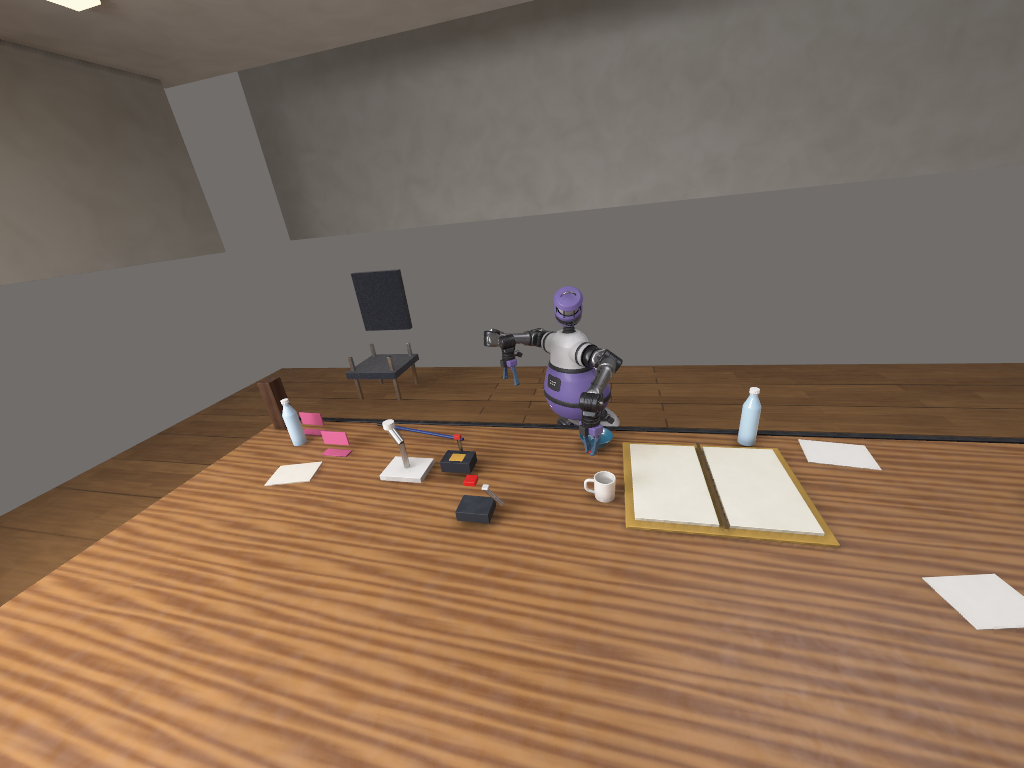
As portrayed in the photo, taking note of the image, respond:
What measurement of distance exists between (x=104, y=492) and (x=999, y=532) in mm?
5098

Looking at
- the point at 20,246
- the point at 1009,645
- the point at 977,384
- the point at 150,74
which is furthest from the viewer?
the point at 150,74

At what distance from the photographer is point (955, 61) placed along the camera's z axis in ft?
12.697

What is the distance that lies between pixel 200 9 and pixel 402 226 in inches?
124.46

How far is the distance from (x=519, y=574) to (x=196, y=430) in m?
4.295

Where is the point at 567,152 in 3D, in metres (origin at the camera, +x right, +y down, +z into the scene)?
(0.695, -2.899, 4.935)

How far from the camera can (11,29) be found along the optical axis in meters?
2.685

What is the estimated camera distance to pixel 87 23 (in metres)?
2.713

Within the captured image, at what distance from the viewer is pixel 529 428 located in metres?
1.934

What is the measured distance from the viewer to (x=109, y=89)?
133.59 inches

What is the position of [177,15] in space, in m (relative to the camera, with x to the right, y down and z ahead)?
(-2.323, -2.559, 2.737)

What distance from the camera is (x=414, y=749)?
81.6cm

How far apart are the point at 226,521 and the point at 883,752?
1977mm

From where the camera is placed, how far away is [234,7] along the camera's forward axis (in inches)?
106.95

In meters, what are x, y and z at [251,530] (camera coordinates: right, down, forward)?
(-0.971, 0.546, 1.469)

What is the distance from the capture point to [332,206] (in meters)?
5.916

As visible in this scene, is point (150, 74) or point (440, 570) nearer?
point (440, 570)

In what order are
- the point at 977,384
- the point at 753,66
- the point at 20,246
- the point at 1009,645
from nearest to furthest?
the point at 1009,645
the point at 20,246
the point at 977,384
the point at 753,66

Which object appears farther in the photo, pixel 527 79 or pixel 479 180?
pixel 479 180

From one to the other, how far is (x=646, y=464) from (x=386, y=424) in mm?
1060

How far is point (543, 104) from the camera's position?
478.0cm

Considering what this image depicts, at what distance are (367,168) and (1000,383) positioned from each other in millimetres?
7194

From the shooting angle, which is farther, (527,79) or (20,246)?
(527,79)
